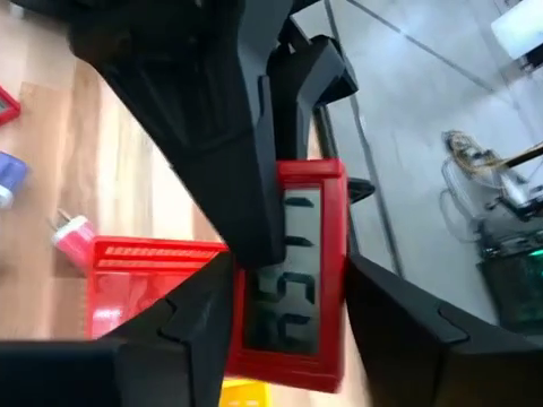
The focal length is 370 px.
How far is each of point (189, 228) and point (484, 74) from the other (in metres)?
4.89

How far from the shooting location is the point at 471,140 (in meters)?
3.36

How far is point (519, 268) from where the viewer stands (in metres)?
2.60

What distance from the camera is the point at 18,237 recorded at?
0.945ft

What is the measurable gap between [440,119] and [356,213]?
170.0cm

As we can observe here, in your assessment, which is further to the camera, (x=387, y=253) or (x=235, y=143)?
(x=387, y=253)

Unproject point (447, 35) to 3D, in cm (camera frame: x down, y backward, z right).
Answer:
(-185.1, -412.0, 193.5)

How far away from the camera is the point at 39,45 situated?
0.36 meters

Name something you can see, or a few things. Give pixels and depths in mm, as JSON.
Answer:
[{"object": "red bin", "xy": [160, 262], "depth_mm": 330}]

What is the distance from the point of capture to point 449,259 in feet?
7.97

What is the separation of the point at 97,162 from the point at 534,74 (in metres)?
5.66

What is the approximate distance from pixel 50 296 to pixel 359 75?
2745 mm

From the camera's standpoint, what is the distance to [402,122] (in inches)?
109.47

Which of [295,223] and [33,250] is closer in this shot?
[295,223]

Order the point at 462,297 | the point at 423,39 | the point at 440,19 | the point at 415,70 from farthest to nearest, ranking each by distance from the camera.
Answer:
the point at 440,19 → the point at 423,39 → the point at 415,70 → the point at 462,297

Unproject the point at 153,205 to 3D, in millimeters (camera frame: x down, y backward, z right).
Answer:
(2, -370, -121)

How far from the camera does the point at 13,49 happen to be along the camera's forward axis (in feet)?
1.13

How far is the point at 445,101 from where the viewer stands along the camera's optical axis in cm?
341.4
